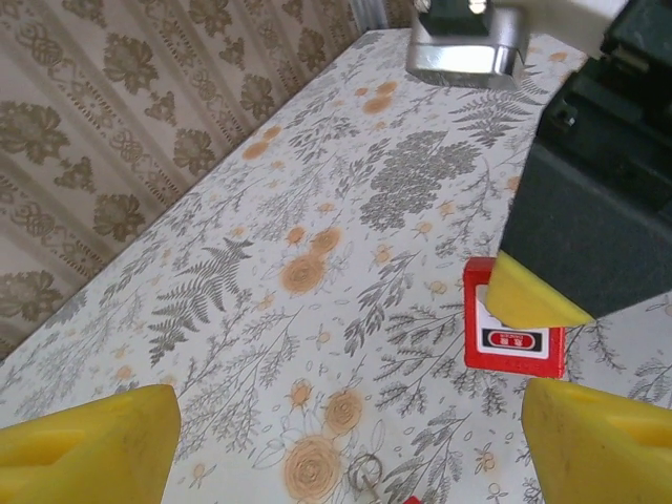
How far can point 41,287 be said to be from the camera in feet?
1.66

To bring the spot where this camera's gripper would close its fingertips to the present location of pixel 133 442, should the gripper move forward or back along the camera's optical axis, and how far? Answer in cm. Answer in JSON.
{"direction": "back", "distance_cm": 1.7}

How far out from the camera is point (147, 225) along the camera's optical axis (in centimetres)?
58.2

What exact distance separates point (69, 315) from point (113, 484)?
494 mm

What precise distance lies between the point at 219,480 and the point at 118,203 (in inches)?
15.95

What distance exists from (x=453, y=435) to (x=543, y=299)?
0.517ft

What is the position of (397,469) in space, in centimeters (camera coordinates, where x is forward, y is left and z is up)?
(25.1, -3.6, -13.4)

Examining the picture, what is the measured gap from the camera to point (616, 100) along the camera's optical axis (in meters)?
0.12

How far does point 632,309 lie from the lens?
0.26m

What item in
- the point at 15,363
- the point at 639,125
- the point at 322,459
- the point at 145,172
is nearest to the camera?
the point at 639,125

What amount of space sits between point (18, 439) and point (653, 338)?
1.007 feet

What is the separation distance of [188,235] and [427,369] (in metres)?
0.34

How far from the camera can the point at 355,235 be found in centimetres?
39.9

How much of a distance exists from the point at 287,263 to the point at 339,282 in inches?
2.68

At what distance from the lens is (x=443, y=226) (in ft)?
1.21

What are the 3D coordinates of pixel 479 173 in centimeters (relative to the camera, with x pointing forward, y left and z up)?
(39.6, -13.6, 7.7)

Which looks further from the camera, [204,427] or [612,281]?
[204,427]

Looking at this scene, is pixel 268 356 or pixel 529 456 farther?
pixel 268 356

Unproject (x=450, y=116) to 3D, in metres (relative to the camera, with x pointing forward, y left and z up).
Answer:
(0.474, -0.130, 0.159)

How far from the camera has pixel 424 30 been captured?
5.82 inches

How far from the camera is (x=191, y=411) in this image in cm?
33.1

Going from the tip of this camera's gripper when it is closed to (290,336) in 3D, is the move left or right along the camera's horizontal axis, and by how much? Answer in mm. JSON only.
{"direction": "left", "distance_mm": 43}

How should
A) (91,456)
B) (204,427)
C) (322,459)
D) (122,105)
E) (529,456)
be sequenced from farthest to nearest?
(122,105)
(204,427)
(322,459)
(529,456)
(91,456)

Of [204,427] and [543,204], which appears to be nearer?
[543,204]

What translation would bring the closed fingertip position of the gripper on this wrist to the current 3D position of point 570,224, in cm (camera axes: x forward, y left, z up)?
(2.7, -6.7, 4.3)

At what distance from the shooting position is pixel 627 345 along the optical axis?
251 millimetres

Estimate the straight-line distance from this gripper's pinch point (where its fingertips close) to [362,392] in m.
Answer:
0.21
